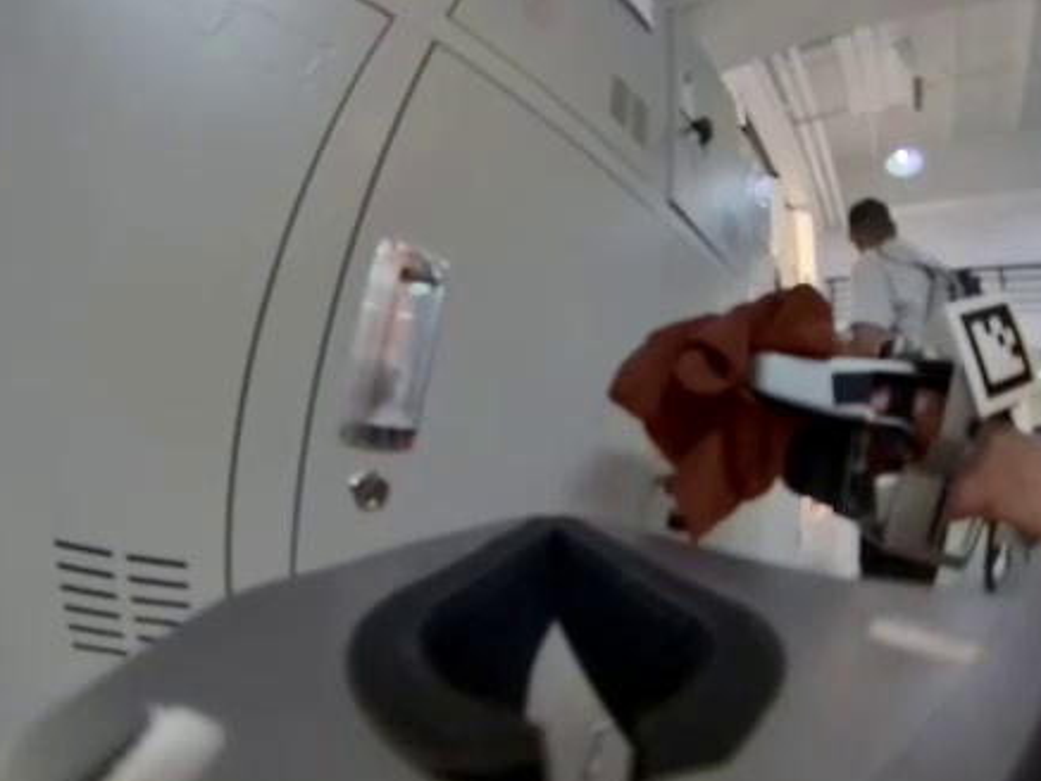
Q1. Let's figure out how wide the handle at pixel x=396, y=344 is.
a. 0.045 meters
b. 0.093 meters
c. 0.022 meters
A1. a.

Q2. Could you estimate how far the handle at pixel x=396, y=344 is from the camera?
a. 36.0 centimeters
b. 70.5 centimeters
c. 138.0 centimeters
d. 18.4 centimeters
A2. d.

